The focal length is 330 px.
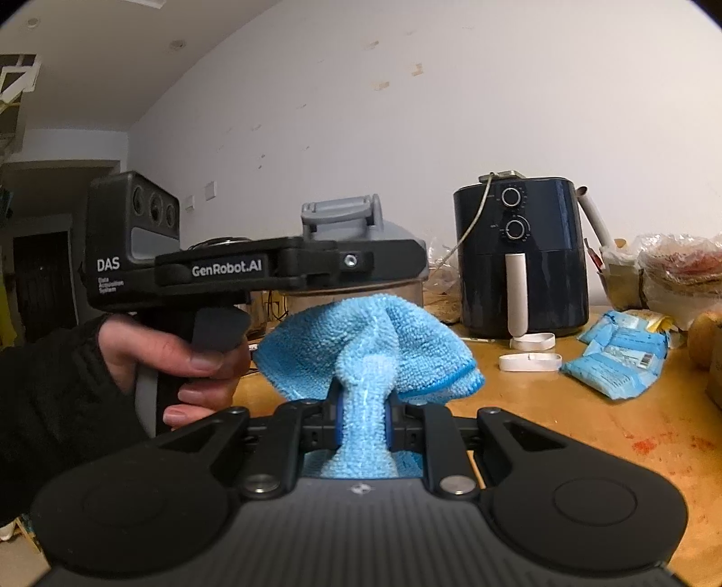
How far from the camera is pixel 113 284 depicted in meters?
0.146

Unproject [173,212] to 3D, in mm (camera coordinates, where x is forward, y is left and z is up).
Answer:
(212, 135, 68)

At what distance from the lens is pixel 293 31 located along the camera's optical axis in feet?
3.967

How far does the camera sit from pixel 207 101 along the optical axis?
1.578 m

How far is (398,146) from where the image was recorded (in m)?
1.084

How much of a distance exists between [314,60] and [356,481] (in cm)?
159.9

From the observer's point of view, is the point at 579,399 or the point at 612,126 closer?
the point at 579,399

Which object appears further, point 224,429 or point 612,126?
point 612,126

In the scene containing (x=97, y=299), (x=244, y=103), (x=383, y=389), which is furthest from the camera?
(x=244, y=103)

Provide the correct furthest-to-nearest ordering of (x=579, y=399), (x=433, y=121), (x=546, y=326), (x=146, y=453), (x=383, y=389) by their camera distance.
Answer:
(x=433, y=121) > (x=546, y=326) > (x=579, y=399) > (x=383, y=389) > (x=146, y=453)

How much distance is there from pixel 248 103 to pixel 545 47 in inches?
54.06

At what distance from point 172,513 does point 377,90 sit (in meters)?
1.346

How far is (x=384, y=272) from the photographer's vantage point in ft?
0.534

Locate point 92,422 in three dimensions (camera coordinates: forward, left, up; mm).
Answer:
(156, 171, -75)

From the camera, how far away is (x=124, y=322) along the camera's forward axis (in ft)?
0.546

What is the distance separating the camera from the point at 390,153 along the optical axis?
3.627ft

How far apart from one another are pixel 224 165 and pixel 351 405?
1.779m

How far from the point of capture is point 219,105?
152.4cm

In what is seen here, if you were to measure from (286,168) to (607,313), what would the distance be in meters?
1.299

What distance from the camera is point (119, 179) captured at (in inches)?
5.56

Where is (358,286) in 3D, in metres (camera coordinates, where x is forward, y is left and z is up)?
(0.166, 0.000, 0.010)

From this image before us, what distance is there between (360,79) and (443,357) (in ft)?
4.372

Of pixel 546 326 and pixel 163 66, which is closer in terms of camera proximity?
pixel 546 326
